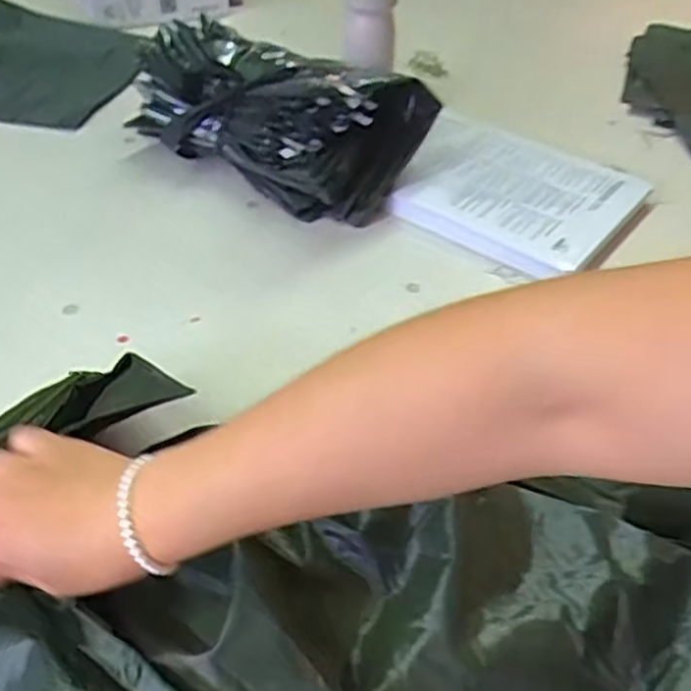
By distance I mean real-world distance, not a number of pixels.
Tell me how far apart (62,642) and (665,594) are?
33.9 centimetres

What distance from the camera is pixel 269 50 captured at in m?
0.827

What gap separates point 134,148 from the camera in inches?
34.09

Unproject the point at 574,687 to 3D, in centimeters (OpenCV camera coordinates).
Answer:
(12.5, 18.7, 38.5)

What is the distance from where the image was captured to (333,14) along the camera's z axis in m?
1.108

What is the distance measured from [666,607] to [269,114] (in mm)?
590

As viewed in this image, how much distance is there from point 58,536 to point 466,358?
212mm

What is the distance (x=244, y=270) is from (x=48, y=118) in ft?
1.467

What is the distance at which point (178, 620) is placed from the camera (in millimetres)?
367

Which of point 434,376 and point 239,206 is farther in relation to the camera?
point 239,206

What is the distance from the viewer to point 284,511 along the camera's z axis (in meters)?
0.305

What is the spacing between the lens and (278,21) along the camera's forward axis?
125.0 centimetres

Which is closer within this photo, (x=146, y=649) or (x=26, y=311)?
(x=146, y=649)

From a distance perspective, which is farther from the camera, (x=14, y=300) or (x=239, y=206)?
(x=239, y=206)

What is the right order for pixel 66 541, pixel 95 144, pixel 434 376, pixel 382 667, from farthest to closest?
pixel 95 144 > pixel 382 667 > pixel 66 541 > pixel 434 376

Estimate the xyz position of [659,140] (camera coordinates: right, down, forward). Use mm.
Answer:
(421, -275, 944)

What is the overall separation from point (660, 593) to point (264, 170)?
54.4 cm

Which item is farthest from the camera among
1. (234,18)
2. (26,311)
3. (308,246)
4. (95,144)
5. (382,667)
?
(234,18)

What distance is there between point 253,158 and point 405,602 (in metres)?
0.513

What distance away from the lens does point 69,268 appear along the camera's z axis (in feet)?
2.293

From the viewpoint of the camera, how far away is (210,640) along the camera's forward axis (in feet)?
1.154

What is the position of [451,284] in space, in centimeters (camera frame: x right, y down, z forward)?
(10.5, -6.1, 70.1)

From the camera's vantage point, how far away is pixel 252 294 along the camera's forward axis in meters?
0.665
